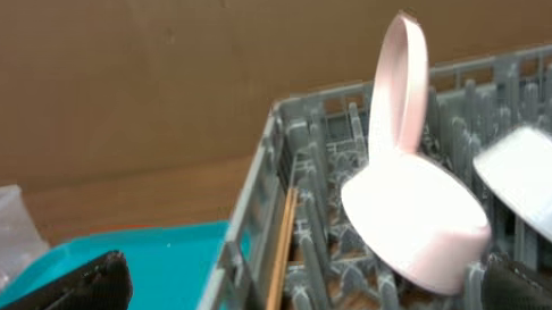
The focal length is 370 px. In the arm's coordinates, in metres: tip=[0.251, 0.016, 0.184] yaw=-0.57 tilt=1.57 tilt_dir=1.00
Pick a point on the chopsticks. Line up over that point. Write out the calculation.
Chopsticks: at (279, 258)
Going straight down, the gripper lands: below the image
Offset right in the image ≈ -0.066 m
Offset up in the image ≈ 0.205 m
Image right, in the arm's axes = (cos(yaw), sin(yaw)) = (cos(-0.57), sin(-0.57)) = (0.842, -0.540)
Image up, in the arm's axes = (-sin(yaw), cos(yaw)) = (0.540, 0.842)
Move = offset right × image right + offset up × image up = -0.066 × (0.842, -0.540) + 0.205 × (0.540, 0.842) = (0.055, 0.208) m
Goal = tip + move = (0.251, 0.016) + (0.055, 0.208) = (0.306, 0.224) m
Distance to move = √(0.055² + 0.208²) = 0.215 m
Lined up already (within 0.02 m)? 0.215 ≥ 0.02, so no
